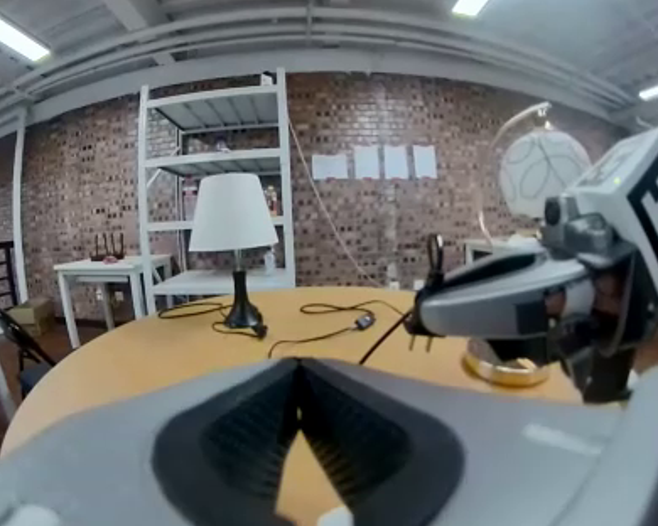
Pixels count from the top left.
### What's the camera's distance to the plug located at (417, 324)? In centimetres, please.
16.6

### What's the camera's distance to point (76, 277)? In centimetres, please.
128.7

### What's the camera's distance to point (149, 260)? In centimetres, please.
127.4

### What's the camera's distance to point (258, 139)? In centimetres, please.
177.4

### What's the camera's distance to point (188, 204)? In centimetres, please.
144.8

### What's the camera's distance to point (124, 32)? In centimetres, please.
114.2

